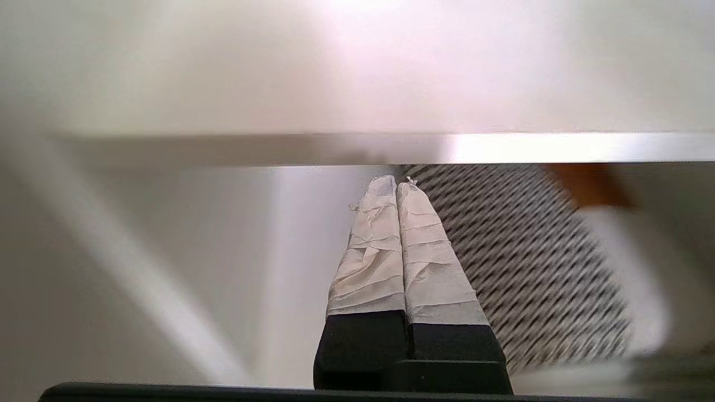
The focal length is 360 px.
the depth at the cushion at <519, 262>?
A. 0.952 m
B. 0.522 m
B
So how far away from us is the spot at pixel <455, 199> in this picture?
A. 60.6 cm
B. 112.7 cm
A
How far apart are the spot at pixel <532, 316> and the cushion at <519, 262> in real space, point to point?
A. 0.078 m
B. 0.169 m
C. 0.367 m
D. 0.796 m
A
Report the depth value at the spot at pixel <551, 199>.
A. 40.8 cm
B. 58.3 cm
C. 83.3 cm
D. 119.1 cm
B
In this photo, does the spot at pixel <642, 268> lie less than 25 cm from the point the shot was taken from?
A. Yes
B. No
B
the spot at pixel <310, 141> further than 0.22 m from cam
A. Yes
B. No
B
